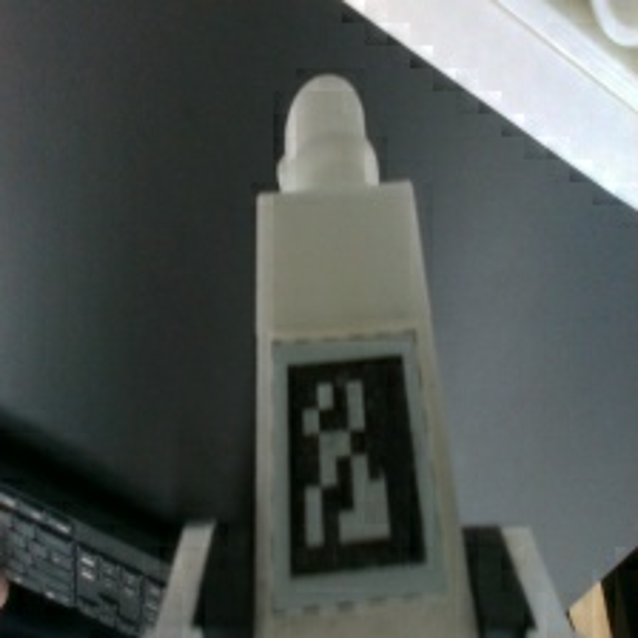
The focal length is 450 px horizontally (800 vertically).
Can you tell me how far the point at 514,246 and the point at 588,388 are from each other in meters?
0.08

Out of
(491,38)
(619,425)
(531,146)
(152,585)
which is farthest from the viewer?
(152,585)

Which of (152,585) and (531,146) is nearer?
(531,146)

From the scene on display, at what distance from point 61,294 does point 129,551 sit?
0.516 feet

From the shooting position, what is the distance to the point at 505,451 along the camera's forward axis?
304 millimetres

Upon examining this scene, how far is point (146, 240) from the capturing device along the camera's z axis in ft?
0.86

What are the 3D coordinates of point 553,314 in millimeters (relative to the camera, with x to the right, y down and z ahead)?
(129, 0, 252)

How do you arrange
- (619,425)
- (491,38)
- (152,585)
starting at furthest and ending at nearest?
(152,585) > (619,425) > (491,38)

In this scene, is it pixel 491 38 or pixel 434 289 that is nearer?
pixel 491 38

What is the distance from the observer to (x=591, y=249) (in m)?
0.23

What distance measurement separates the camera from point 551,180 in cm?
21.9

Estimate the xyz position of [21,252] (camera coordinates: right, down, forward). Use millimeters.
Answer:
(-185, -21, 276)

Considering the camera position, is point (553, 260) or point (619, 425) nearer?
point (553, 260)

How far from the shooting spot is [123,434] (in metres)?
0.34

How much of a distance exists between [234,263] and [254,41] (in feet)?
0.27

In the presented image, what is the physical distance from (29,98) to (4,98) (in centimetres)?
1.5

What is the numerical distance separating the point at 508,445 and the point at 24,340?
0.33m

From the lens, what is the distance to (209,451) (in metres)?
0.34

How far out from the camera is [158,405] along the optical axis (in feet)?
1.07

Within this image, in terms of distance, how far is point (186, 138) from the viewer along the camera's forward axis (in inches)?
9.08

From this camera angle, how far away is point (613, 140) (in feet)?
0.58

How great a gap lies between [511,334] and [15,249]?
29.9 centimetres

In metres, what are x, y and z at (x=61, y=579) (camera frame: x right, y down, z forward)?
(-0.246, 0.140, 0.424)
